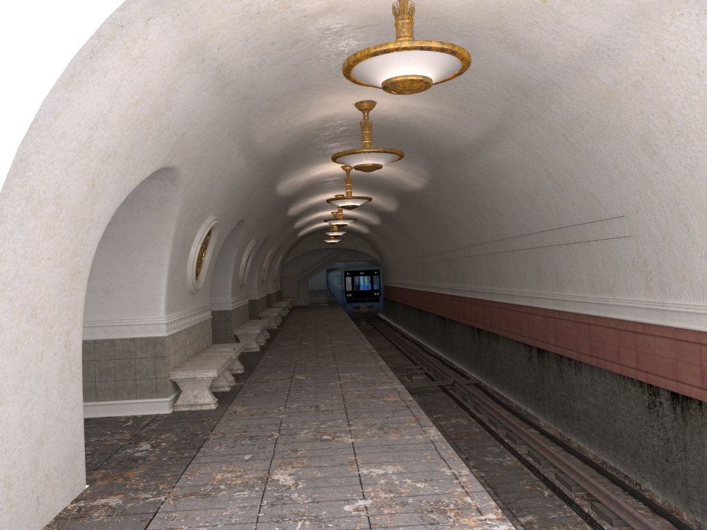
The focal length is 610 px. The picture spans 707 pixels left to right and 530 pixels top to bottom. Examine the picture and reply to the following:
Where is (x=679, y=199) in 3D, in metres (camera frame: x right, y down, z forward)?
(3.07, -0.62, 5.77)

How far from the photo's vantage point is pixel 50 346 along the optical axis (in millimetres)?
4434

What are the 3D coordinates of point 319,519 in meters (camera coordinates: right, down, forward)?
(-0.23, 1.73, 4.16)

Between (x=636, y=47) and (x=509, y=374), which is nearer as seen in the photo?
(x=636, y=47)

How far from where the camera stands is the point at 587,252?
804cm

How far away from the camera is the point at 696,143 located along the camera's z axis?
5163 millimetres

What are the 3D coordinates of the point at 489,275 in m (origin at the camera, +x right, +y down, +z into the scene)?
(2.85, 0.22, 12.82)

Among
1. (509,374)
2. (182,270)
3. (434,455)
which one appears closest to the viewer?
(434,455)

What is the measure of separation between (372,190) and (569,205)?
29.4ft

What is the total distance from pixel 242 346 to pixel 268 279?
1526cm

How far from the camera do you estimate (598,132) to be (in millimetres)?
6347

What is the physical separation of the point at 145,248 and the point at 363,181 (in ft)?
28.1

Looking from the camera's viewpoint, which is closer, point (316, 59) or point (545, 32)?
point (545, 32)

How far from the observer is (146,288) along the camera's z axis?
7.76m

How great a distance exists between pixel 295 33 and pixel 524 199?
16.6ft

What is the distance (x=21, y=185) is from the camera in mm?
3650

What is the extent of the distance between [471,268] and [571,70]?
866 centimetres

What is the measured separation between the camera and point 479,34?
5852mm

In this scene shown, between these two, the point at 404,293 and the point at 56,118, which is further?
the point at 404,293

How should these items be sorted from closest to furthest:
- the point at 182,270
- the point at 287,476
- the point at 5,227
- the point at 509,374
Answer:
the point at 5,227 < the point at 287,476 < the point at 182,270 < the point at 509,374

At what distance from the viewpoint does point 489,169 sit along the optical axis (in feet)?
31.7

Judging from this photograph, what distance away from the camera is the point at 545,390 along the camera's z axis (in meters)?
10.3

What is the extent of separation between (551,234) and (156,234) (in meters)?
5.56
